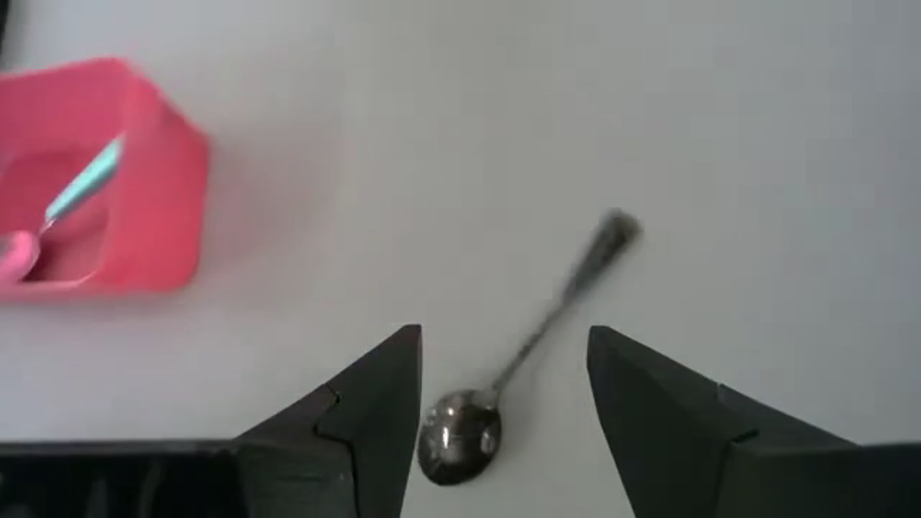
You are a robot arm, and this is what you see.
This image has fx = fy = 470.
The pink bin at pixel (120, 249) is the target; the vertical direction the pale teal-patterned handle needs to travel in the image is down.
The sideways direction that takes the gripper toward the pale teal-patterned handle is left.
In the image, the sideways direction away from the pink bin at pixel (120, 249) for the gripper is right.
